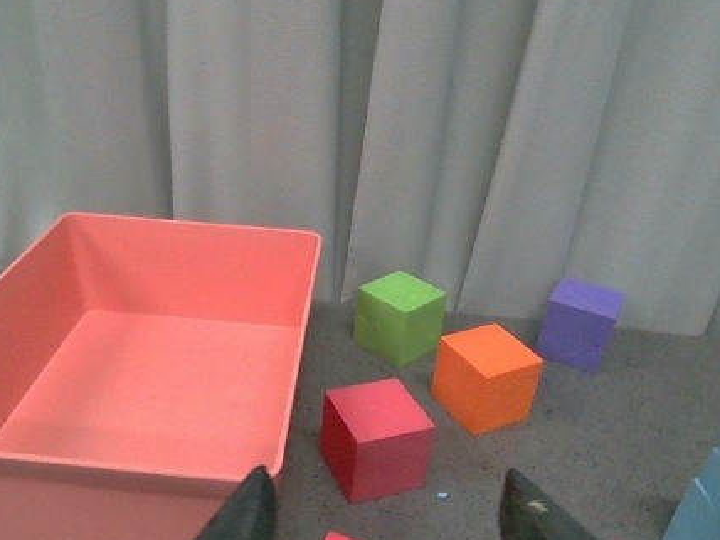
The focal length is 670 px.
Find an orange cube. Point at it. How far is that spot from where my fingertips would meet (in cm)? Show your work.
Where the fingertips would meet: at (384, 490), depth ≈ 10.2 cm
Orange cube: at (488, 374), depth ≈ 52.8 cm
Ahead = object depth − fingertip depth = 52.8 − 10.2 = 42.6 cm
Right of the fingertips ≈ 12.5 cm
Down from the fingertips ≈ -1.4 cm
Distance = √(ahead² + right² + down²) = √(42.6² + 12.5² + (-1.4)²) = 44.4 cm
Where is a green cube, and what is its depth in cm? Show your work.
Position in the image: (397, 307)
Edges: (391, 363), (406, 273)
Size in the image = √((406 − 391)² + (363 − 273)²) = 91 px
Physical size ≈ 9.2 cm
Distance = focal length × physical size / size in the image = 670 × 9.2 / 91 = 67.7 cm
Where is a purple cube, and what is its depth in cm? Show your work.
Position in the image: (584, 308)
Edges: (567, 364), (591, 284)
Size in the image = √((591 − 567)² + (364 − 284)²) = 84 px
Physical size ≈ 8.4 cm
Distance = focal length × physical size / size in the image = 670 × 8.4 / 84 = 67.0 cm
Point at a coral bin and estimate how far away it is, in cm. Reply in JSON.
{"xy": [88, 412], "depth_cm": 55.2}
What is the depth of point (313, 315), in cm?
72.4
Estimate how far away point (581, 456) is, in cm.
54.6
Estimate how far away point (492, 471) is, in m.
0.524
